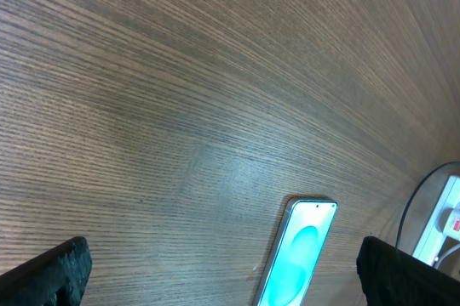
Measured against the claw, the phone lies right.
